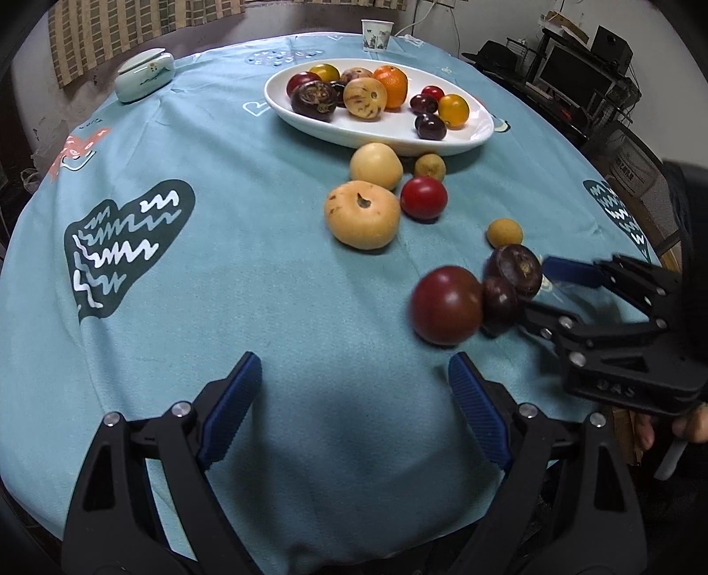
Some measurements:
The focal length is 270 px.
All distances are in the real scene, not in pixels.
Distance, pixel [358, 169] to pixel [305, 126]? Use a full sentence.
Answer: Pixel [358, 169] and pixel [305, 126] sit about 66 mm from each other.
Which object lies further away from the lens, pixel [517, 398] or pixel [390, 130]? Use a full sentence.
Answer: Depth comparison of pixel [517, 398] and pixel [390, 130]: the farther is pixel [390, 130].
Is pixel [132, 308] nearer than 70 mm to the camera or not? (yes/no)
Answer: No
